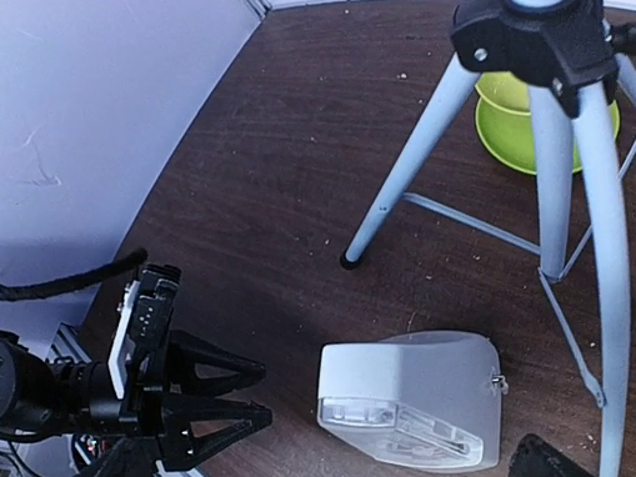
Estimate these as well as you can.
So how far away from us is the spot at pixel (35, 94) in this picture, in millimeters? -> The camera is 512 millimeters from the spot at pixel (35, 94).
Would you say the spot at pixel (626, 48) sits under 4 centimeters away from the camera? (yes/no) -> no
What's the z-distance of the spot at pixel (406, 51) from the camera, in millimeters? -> Approximately 522 millimeters.
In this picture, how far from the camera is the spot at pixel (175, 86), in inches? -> Maybe 27.7 inches.
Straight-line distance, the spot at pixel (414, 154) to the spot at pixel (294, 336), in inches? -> Just about 10.5 inches.
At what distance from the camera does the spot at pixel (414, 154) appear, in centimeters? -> I'd estimate 20.8 centimeters.
